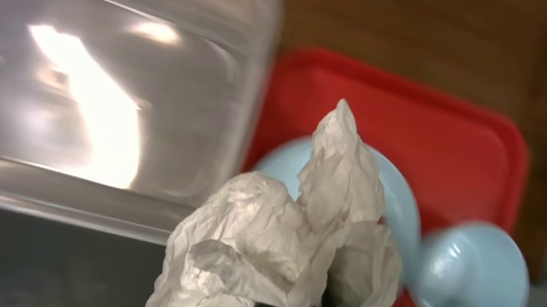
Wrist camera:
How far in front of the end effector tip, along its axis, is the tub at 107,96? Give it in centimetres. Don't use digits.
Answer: twenty-one centimetres
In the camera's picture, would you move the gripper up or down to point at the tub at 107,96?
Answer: up
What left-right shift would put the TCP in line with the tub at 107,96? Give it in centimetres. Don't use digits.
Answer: seventeen centimetres to the left
